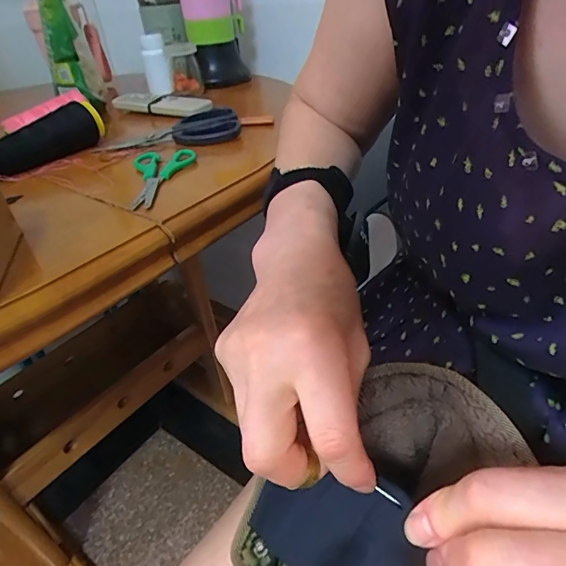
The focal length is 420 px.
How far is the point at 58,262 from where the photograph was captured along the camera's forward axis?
314 mm

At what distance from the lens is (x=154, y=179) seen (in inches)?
16.12

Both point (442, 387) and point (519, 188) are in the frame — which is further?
point (442, 387)

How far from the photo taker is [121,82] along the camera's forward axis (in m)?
0.81

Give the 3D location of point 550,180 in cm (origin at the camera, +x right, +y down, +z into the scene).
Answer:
(11.1, -4.3, 17.6)

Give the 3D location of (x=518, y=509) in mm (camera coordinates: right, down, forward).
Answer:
(84, 81, 150)

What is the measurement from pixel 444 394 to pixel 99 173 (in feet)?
1.29

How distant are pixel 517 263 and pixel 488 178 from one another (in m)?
0.04

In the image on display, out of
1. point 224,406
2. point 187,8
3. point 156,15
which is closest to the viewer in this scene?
point 187,8

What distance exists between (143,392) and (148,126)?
0.49 metres

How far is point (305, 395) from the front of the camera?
0.605 ft

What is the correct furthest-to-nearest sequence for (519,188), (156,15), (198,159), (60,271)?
(156,15) > (198,159) > (60,271) > (519,188)

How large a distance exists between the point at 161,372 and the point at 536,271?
29.95 inches

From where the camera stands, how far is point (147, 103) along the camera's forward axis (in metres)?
0.60

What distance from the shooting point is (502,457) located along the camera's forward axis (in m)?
0.22

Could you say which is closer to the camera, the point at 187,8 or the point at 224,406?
the point at 187,8

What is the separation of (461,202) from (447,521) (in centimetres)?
14.9

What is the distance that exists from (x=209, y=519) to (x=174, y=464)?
0.531 ft

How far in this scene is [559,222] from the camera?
6.96 inches

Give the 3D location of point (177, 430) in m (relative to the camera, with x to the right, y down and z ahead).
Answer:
(-0.275, 0.383, 1.100)

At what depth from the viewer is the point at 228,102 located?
29.77 inches

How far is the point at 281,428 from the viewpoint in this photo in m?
0.18

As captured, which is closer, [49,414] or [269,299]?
[269,299]
